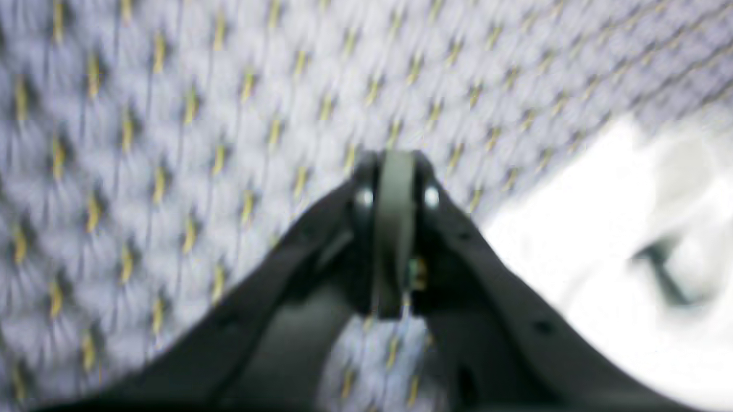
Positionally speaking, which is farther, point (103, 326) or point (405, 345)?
point (405, 345)

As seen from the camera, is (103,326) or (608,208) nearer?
(103,326)

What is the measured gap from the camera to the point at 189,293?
0.614ft

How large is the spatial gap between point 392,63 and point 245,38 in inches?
2.93

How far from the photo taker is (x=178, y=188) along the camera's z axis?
0.608 ft

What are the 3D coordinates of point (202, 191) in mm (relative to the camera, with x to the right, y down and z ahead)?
(-76, -7, 188)

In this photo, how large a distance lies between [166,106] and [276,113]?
49 mm

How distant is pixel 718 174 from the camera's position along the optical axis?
26.8 cm

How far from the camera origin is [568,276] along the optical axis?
23.8 centimetres

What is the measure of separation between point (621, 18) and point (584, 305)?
0.618ft

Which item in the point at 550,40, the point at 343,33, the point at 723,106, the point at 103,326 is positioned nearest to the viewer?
the point at 103,326

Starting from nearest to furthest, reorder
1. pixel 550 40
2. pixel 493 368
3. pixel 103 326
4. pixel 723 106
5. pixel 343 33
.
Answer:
pixel 493 368 → pixel 103 326 → pixel 343 33 → pixel 550 40 → pixel 723 106

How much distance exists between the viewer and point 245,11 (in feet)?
0.629

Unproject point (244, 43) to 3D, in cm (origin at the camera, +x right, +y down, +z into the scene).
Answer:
(-5.9, -7.9, 19.2)

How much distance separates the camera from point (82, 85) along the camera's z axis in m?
0.176

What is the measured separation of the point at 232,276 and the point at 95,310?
2.29 inches

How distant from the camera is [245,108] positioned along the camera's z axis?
0.192 m

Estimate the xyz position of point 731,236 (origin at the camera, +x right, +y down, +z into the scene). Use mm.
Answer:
(267, 22, 272)

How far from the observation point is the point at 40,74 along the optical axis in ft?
0.565

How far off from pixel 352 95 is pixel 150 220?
0.113 metres

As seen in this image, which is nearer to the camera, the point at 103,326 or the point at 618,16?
the point at 103,326

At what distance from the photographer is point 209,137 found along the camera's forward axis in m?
0.188

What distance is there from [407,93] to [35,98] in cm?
16.8
